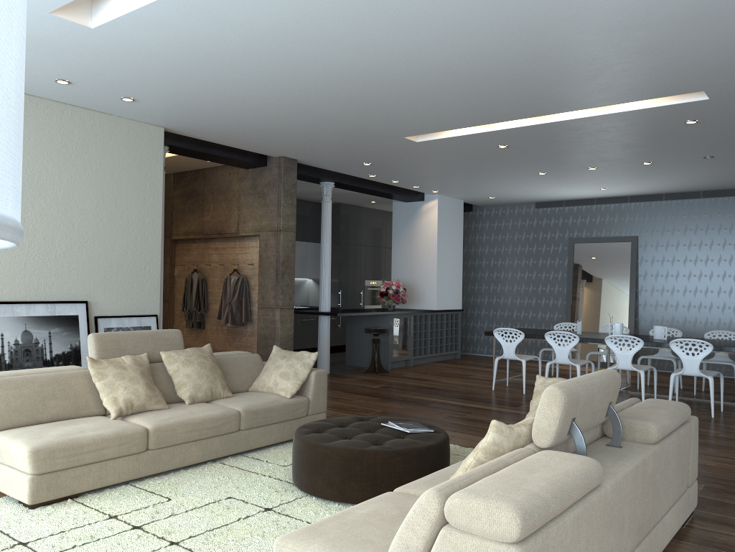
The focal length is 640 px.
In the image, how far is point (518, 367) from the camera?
10848 millimetres

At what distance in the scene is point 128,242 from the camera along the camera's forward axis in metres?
6.52

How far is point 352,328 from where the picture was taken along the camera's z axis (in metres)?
10.7

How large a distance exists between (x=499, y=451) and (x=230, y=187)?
7.01 meters

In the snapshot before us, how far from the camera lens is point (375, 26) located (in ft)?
13.4

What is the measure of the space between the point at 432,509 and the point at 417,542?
0.12m

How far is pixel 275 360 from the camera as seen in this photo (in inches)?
222

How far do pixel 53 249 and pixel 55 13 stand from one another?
8.35ft

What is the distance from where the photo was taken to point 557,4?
373 cm

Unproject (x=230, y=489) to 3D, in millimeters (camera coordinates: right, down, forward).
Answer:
(-874, 1358, 4049)

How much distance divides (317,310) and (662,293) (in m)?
5.80

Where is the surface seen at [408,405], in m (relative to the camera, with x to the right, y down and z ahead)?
(0.47, 1.46, 7.20)

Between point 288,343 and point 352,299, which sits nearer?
point 288,343

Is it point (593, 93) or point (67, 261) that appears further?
point (67, 261)

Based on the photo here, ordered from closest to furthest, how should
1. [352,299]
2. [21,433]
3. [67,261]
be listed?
[21,433] < [67,261] < [352,299]

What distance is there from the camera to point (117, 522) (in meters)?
3.45

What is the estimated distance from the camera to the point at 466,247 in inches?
512

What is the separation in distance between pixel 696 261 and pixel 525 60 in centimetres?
727

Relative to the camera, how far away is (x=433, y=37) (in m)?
4.25

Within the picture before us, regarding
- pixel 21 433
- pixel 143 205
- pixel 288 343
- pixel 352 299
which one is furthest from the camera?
pixel 352 299

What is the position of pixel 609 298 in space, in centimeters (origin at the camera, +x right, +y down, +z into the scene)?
(423, 40, 1114)

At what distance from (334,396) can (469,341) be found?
5.79m
